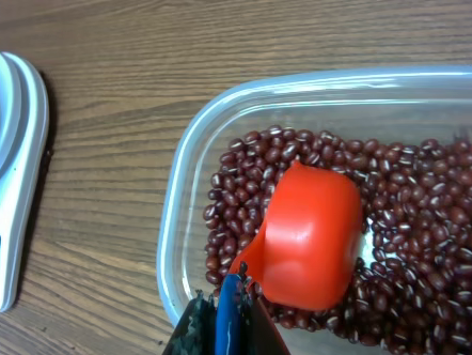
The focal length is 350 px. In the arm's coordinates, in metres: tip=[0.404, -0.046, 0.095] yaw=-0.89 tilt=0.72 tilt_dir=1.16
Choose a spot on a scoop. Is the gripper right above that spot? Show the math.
Scoop: at (298, 256)
Where the gripper would land: (282, 300)
Offset right in the image ≈ 0.008 m
Offset up in the image ≈ 0.018 m
Image right, in the arm's axes = (cos(yaw), sin(yaw)) = (cos(-0.89), sin(-0.89)) = (0.629, -0.777)
Image up, in the arm's axes = (-sin(yaw), cos(yaw)) = (0.777, 0.629)
Move = offset right * image right + offset up * image up = 0.008 * (0.629, -0.777) + 0.018 * (0.777, 0.629) = (0.019, 0.005) m
New position = tip + move = (0.404, -0.046) + (0.019, 0.005) = (0.423, -0.041) m
Distance to move = sqrt(0.019^2 + 0.005^2) = 0.01965 m
Lined up (within 0.02 m)? 0.01965 < 0.02, so yes
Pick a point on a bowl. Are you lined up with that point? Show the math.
Bowl: at (400, 106)
Where the gripper would land: (282, 300)
Offset right in the image ≈ 0.048 m
Offset up in the image ≈ 0.073 m
Image right, in the arm's axes = (cos(yaw), sin(yaw)) = (cos(-0.89), sin(-0.89)) = (0.629, -0.777)
Image up, in the arm's axes = (-sin(yaw), cos(yaw)) = (0.777, 0.629)
Move = offset right * image right + offset up * image up = 0.048 * (0.629, -0.777) + 0.073 * (0.777, 0.629) = (0.087, 0.009) m
New position = tip + move = (0.404, -0.046) + (0.087, 0.009) = (0.491, -0.037) m
Distance to move = sqrt(0.087^2 + 0.009^2) = 0.087 m
Lined up (within 0.02 m)? 0.087 >= 0.02, so no
